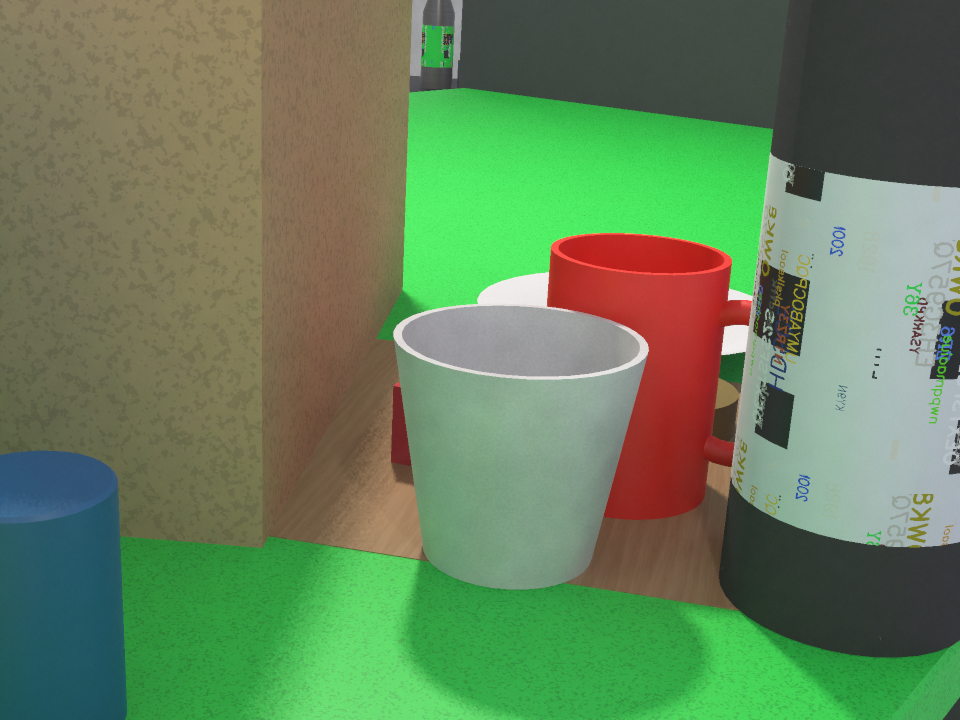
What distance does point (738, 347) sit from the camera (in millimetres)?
696

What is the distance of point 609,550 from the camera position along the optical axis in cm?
47.8

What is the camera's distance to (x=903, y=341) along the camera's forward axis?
0.381m

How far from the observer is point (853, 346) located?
38.6 cm

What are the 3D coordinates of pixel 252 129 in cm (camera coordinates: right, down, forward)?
(-7.5, -7.6, 41.9)

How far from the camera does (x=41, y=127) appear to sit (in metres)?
0.424

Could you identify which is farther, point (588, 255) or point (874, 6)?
point (588, 255)

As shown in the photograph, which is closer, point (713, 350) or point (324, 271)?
point (713, 350)

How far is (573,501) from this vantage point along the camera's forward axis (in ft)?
1.425

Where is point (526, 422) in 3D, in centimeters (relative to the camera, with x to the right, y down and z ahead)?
(1.5, 2.0, 41.3)

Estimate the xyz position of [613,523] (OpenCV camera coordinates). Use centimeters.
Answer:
(5.3, 6.5, 50.1)

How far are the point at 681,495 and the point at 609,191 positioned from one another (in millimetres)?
738

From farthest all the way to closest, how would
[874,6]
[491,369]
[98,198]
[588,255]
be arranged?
1. [588,255]
2. [491,369]
3. [98,198]
4. [874,6]

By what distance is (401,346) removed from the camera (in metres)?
0.432

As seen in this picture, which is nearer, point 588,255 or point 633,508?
point 633,508

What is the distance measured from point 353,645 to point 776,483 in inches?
5.80

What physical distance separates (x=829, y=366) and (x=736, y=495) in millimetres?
67

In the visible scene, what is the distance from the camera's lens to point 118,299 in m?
0.441

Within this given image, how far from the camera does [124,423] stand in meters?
0.455

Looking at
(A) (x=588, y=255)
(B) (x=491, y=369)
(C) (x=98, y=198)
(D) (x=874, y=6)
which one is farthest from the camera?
(A) (x=588, y=255)

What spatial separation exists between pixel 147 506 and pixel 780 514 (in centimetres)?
22.7

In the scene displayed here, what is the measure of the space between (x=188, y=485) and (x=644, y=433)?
0.573 feet

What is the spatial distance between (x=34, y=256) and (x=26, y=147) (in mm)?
38
